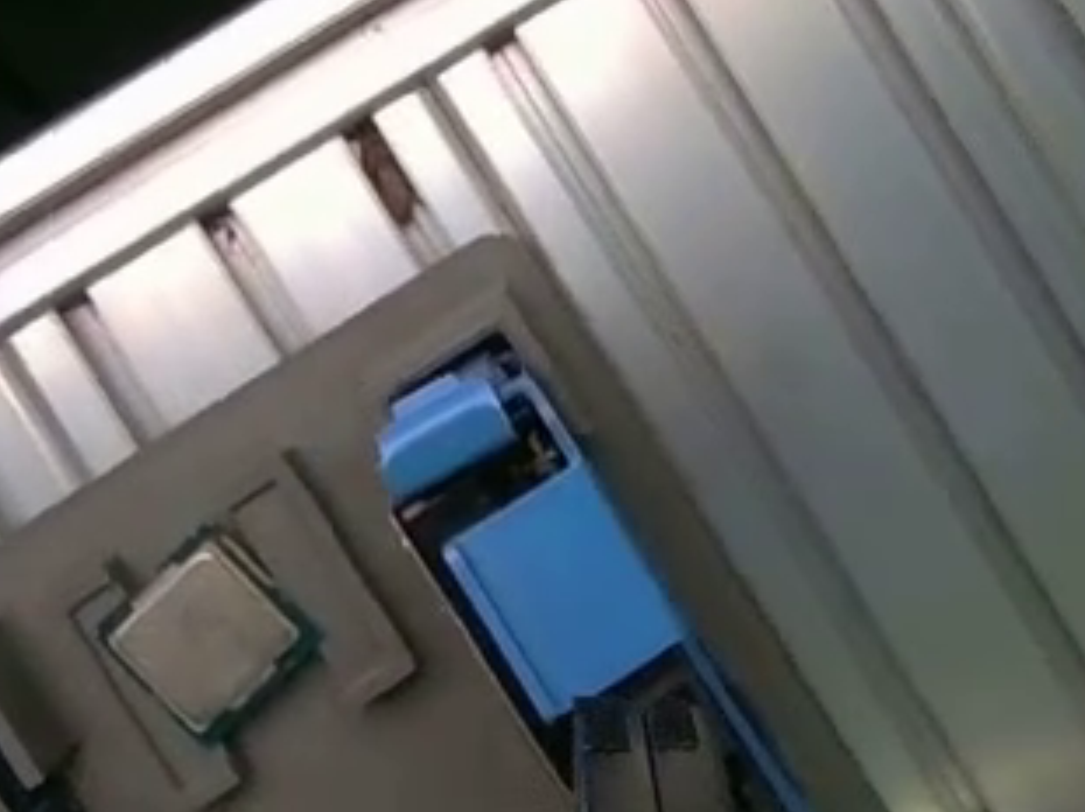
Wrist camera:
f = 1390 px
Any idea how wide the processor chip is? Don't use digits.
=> four centimetres
